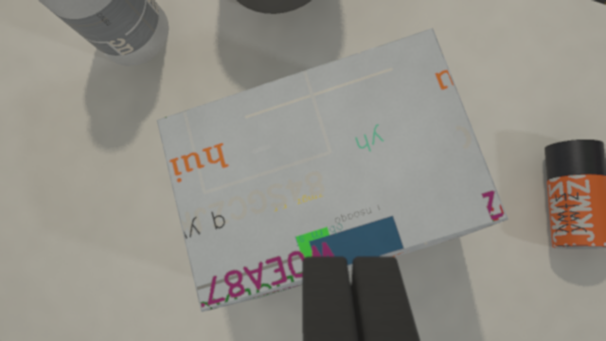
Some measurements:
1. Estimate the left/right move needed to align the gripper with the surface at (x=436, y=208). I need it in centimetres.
3.6 centimetres right to line up with the surface at (x=436, y=208).
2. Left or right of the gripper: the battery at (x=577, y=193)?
right
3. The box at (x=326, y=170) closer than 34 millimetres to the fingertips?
no
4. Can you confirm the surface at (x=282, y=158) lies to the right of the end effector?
no
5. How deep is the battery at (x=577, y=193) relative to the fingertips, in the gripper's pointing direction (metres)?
That'd be 0.115 metres.
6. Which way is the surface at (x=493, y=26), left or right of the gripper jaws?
I'd say right.
